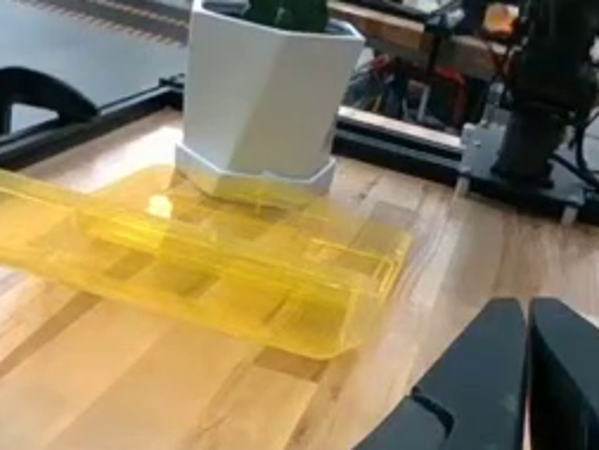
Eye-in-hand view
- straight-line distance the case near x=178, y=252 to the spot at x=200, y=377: 8 cm
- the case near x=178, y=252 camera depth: 45 cm
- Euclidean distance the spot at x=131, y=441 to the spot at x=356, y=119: 55 cm
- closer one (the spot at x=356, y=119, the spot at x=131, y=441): The spot at x=131, y=441
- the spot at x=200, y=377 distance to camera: 41 cm
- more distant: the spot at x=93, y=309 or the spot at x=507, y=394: The spot at x=93, y=309
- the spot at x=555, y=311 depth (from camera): 9 cm
